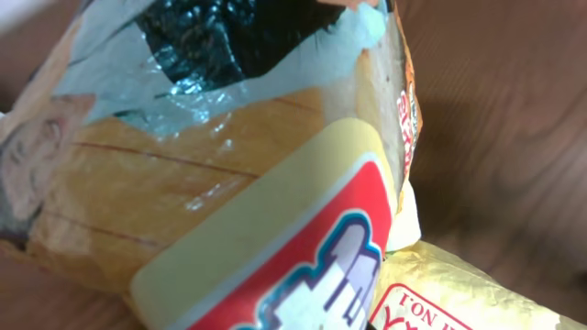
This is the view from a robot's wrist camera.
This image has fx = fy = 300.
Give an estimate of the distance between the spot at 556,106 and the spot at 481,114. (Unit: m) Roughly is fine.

0.10 metres

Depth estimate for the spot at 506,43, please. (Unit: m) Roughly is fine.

0.39 metres

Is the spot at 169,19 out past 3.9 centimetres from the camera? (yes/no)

yes

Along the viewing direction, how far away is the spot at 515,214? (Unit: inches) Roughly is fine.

12 inches

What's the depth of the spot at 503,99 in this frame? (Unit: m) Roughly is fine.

0.36 metres

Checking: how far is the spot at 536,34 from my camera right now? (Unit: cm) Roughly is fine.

40 centimetres

